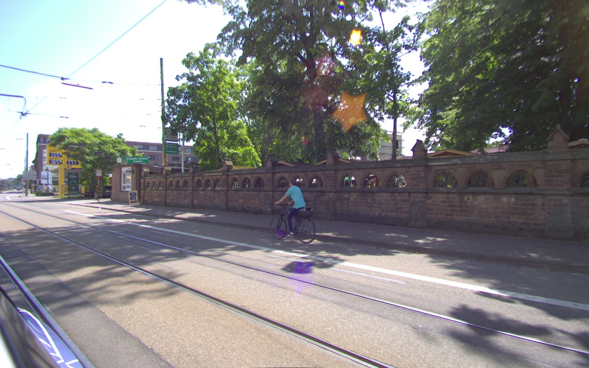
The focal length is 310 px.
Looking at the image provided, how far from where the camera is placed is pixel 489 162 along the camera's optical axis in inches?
346

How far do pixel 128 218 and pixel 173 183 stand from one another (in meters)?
5.44

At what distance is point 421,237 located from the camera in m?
8.61

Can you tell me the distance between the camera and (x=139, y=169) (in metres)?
27.5

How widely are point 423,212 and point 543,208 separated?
9.80ft

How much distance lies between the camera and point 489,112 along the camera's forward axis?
1218 centimetres

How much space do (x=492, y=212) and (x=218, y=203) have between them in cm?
1310

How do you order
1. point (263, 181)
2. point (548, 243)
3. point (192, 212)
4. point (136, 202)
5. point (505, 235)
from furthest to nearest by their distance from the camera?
1. point (136, 202)
2. point (192, 212)
3. point (263, 181)
4. point (505, 235)
5. point (548, 243)

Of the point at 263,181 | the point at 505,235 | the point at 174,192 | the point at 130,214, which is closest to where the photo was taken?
the point at 505,235

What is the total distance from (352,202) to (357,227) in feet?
4.46

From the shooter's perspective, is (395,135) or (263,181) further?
(263,181)

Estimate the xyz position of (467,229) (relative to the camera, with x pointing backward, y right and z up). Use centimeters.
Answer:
(-907, 528, -134)

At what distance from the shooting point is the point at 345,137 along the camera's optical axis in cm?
1698

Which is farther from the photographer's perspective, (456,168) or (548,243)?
(456,168)

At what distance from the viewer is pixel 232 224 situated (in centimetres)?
1234

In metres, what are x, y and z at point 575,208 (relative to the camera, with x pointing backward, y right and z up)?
(-7.54, 7.04, -0.62)

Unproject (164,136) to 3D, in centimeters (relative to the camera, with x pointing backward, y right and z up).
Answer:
(-2342, -957, 344)

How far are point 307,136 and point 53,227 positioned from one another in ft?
46.4

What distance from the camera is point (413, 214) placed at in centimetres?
1007

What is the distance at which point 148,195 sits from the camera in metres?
23.2

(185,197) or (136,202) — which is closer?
(185,197)

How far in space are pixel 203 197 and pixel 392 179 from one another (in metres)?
11.5

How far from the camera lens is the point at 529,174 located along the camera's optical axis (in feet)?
31.5
